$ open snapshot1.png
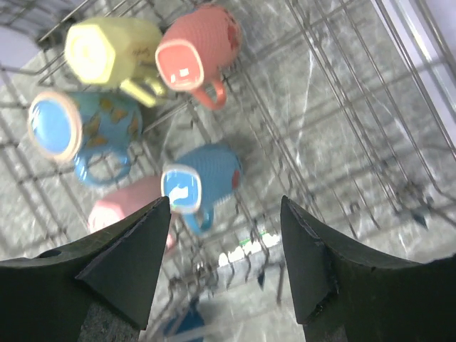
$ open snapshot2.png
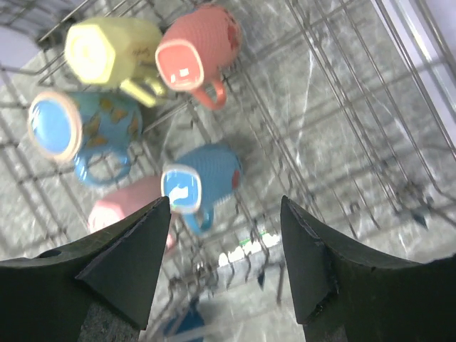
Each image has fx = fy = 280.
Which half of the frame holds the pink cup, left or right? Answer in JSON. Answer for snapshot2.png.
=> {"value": "left"}
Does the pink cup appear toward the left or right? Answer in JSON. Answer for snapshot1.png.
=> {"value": "left"}
